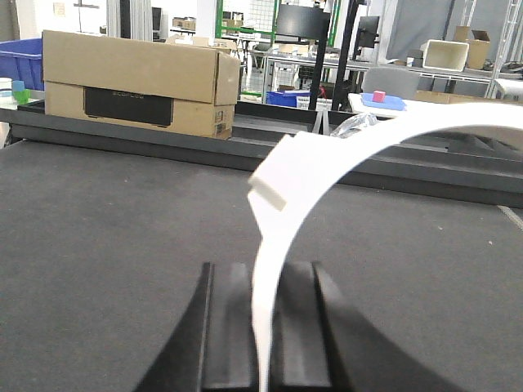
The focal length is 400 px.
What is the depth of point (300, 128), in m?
1.752
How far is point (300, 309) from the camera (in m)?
0.094
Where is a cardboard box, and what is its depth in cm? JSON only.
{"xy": [135, 82], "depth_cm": 102.2}
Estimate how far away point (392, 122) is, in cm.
9.9
